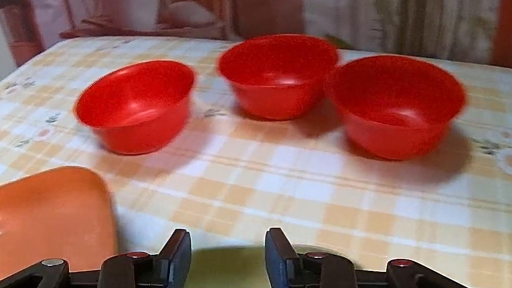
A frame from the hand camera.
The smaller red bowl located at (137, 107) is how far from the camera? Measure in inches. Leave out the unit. 15.6
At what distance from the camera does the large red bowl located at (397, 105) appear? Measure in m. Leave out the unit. 0.341
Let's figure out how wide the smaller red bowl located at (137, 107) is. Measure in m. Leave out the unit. 0.105
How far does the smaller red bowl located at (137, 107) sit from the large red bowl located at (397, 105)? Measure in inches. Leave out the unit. 10.3
